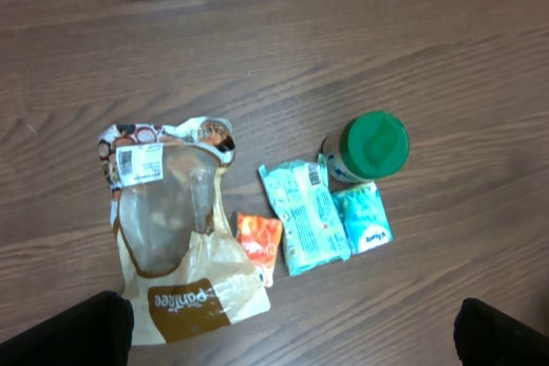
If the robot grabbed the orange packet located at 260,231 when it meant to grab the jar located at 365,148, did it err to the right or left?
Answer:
Left
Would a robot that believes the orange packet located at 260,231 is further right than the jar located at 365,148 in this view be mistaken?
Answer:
Yes
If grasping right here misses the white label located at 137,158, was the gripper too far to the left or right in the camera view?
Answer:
Right
